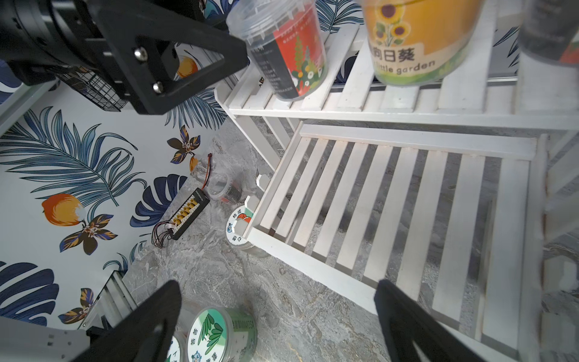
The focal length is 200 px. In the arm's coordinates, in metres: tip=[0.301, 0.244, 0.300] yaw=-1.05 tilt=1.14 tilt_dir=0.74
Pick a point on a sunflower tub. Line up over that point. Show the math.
Sunflower tub: at (419, 32)
Spot straight below the gripper: (361, 323)
Error right in the picture ≈ 0.090 m
Error up in the picture ≈ 0.102 m
Picture right, in the arm's axes = (cos(yaw), sin(yaw)) = (cos(-1.05), sin(-1.05)) = (0.498, -0.867)
Picture up, in the arm's axes = (-sin(yaw), cos(yaw)) = (0.867, 0.498)
Move = error right × picture right + error up × picture up = 0.090 × (0.498, -0.867) + 0.102 × (0.867, 0.498) = (0.133, -0.027) m
New position = tip + move = (0.301, 0.244) + (0.133, -0.027) = (0.434, 0.217) m
Length of the move = √(0.133² + (-0.027)²) = 0.136 m
Lined up to begin with (within 0.02 m)? 0.136 ≥ 0.02, so no
